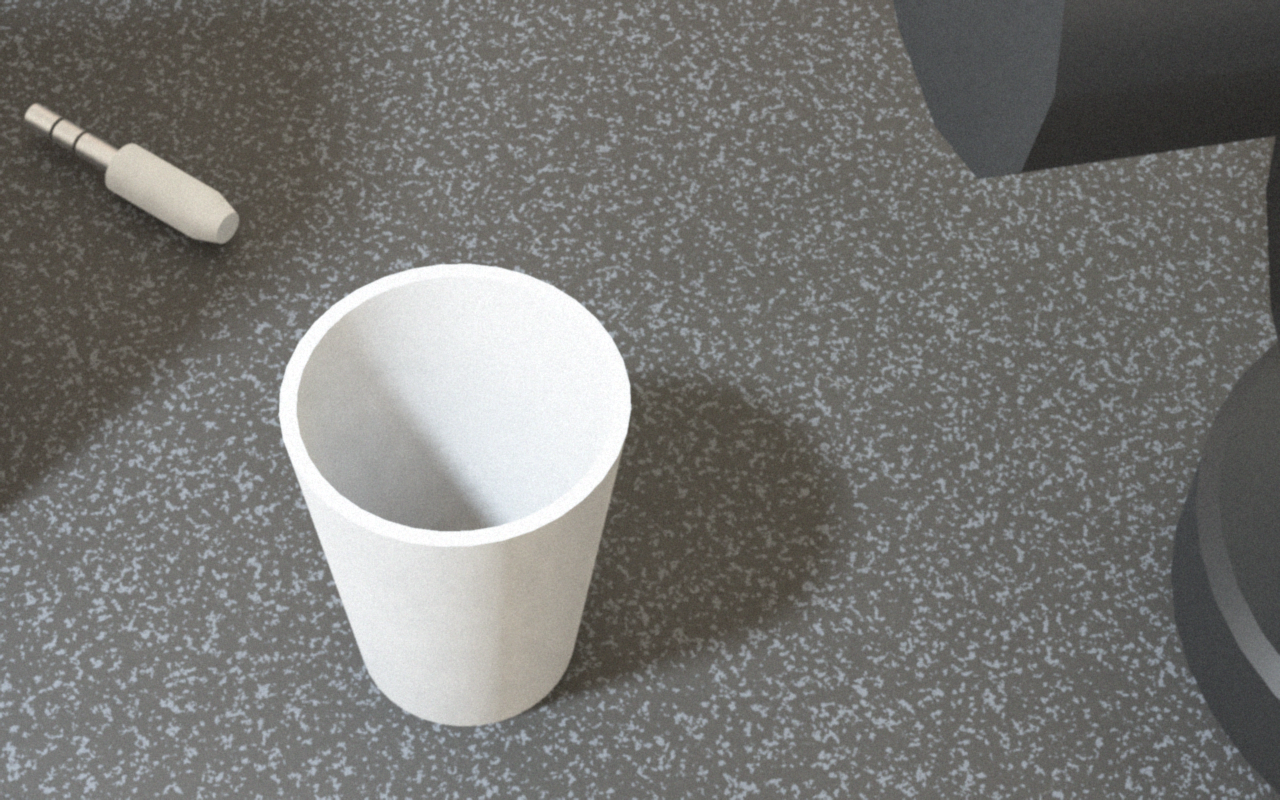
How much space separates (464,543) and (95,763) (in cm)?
11.5

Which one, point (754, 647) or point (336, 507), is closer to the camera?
point (336, 507)

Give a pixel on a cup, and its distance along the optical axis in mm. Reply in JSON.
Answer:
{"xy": [459, 451], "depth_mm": 537}

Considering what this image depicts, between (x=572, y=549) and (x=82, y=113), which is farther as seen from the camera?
(x=82, y=113)

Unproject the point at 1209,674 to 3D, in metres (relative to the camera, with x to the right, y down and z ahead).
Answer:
(0.119, 0.057, 0.534)

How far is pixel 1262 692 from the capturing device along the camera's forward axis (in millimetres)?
514

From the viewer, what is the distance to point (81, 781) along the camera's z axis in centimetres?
52.6

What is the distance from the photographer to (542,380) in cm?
51.4

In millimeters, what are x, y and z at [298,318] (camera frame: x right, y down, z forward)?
(-80, -19, 599)

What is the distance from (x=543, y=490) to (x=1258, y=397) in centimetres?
15.5

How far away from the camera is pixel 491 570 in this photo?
18.64 inches

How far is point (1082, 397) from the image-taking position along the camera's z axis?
0.59m

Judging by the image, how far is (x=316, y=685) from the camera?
21.29 inches

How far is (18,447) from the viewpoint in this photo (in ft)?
1.89

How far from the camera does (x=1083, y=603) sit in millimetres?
558

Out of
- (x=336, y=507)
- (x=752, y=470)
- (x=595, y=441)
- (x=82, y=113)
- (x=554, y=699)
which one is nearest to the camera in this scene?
(x=336, y=507)

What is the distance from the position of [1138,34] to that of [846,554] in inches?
8.34

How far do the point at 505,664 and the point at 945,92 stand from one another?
0.15 meters
